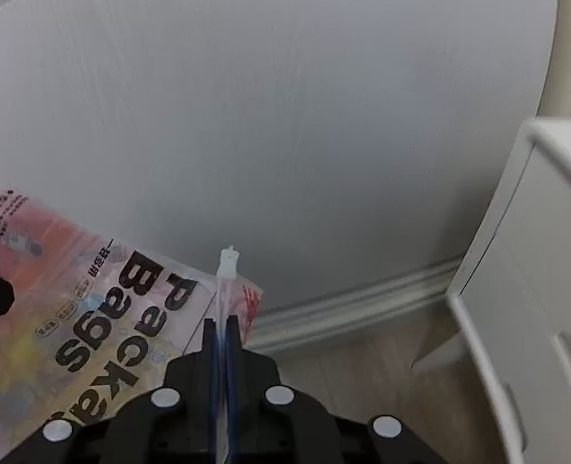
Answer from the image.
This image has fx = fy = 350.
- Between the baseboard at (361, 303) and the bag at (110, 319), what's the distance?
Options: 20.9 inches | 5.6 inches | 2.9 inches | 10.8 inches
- 20.9 inches
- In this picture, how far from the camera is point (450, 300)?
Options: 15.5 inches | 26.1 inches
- 15.5 inches
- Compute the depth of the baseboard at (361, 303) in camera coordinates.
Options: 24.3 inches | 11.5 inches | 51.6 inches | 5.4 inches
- 24.3 inches
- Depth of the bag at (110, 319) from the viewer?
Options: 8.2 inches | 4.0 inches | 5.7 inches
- 5.7 inches
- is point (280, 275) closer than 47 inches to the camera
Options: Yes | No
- Yes
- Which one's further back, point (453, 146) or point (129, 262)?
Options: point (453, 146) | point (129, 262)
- point (453, 146)
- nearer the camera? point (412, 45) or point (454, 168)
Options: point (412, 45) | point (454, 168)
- point (412, 45)
